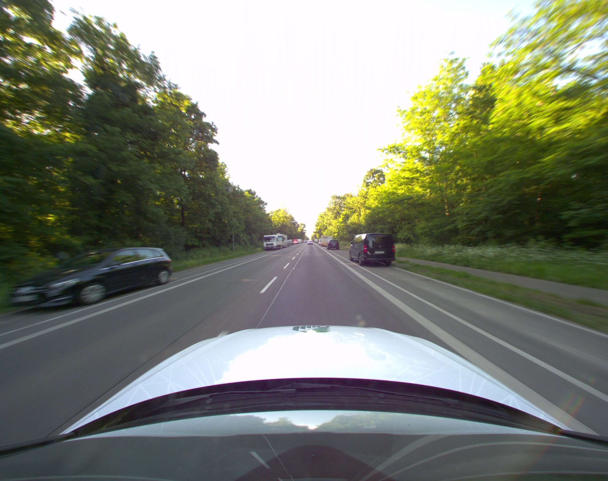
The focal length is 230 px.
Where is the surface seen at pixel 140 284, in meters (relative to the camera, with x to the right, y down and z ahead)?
(-5.99, 1.59, 8.10)

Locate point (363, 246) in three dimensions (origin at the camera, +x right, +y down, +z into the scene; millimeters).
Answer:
(3162, 405, 12956)

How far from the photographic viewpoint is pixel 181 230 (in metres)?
21.6

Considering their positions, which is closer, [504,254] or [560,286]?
[560,286]

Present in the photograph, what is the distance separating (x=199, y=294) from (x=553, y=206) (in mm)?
15908

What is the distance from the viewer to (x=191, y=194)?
2340cm

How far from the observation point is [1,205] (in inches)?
367

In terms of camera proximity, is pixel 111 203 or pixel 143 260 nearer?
pixel 143 260

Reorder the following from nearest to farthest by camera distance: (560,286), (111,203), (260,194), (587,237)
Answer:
1. (560,286)
2. (587,237)
3. (111,203)
4. (260,194)

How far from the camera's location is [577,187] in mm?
10961

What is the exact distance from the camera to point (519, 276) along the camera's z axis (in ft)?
30.0

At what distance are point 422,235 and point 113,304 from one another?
65.3 feet

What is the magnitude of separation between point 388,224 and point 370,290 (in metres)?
26.7

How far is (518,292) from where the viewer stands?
22.0 feet

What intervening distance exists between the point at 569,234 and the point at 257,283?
48.6 feet

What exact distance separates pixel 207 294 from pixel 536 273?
12.1 metres

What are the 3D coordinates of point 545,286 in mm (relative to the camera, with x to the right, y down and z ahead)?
(7641, 1505, 7326)

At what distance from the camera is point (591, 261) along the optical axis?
26.3ft

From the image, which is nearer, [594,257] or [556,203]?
[594,257]

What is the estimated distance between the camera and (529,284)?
7768 mm

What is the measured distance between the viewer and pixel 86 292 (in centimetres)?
627

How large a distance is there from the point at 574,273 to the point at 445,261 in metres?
7.00

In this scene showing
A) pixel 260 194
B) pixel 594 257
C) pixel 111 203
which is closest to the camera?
pixel 594 257
